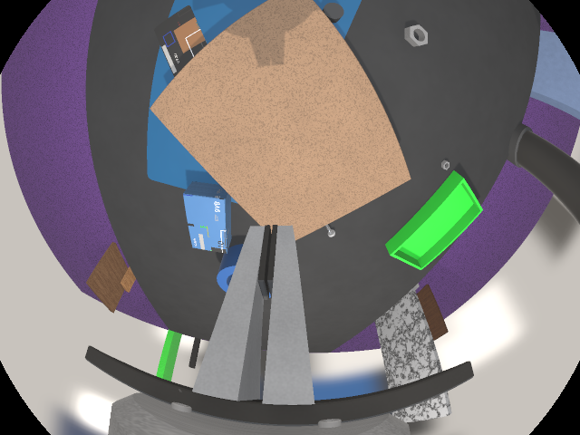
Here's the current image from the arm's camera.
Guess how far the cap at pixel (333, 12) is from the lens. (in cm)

Roughly 12.2 centimetres from the viewpoint.

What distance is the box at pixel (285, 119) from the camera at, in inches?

Estimated at 6.5 inches.

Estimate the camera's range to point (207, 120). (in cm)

Around 16.3 centimetres.

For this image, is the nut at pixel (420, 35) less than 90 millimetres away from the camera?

No.

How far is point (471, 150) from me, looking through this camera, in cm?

It's about 22.0 centimetres away.

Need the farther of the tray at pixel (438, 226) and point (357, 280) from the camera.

Point (357, 280) is the farther one.

